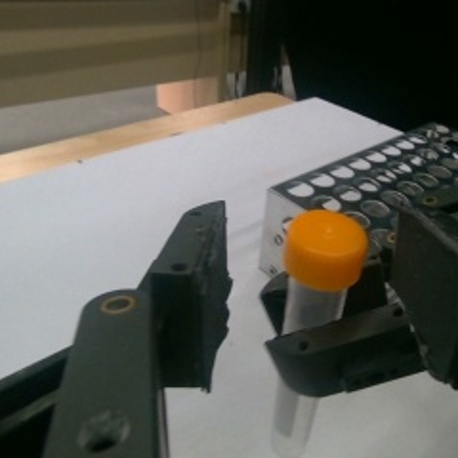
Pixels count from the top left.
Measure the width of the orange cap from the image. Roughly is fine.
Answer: 2 centimeters
